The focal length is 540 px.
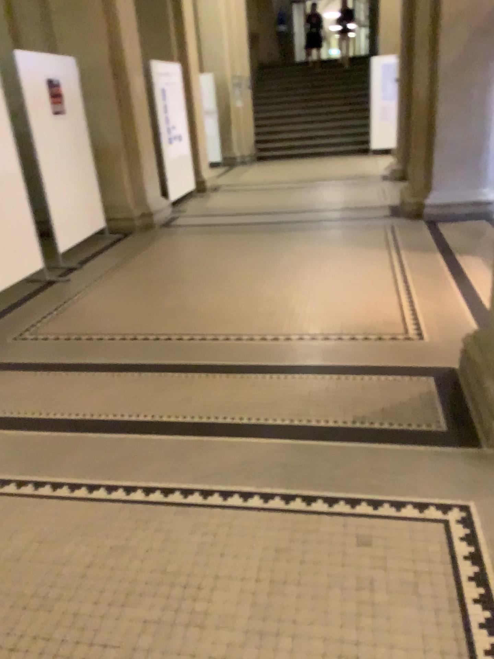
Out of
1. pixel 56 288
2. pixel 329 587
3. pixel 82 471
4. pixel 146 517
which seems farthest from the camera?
pixel 56 288

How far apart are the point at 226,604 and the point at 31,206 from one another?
3.98 metres

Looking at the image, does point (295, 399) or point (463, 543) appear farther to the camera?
point (295, 399)

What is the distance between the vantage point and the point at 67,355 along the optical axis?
3.42 metres

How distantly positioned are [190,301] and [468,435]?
242 centimetres

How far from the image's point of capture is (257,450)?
2.35 m

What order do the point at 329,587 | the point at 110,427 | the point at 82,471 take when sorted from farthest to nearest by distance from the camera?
the point at 110,427 → the point at 82,471 → the point at 329,587

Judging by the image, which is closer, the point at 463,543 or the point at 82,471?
the point at 463,543

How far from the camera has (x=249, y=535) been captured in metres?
1.89

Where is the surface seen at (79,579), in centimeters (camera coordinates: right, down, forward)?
(-55, 84, 177)

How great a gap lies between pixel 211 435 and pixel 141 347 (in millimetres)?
1124

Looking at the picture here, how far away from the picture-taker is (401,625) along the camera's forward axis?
4.98 ft

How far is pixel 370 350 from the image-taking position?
3.15m

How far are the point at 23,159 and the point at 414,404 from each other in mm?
3753

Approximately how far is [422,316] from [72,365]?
226cm

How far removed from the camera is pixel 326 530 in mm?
1872

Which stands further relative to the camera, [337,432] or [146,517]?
[337,432]

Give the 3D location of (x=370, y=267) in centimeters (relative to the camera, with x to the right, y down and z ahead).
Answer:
(105, -46, 454)

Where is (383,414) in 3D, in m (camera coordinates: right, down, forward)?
(0.64, 0.43, 2.51)

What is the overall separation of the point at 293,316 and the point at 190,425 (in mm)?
1389

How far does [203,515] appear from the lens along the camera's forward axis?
2.00 m

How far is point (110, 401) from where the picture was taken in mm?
2826

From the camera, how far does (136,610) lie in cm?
164
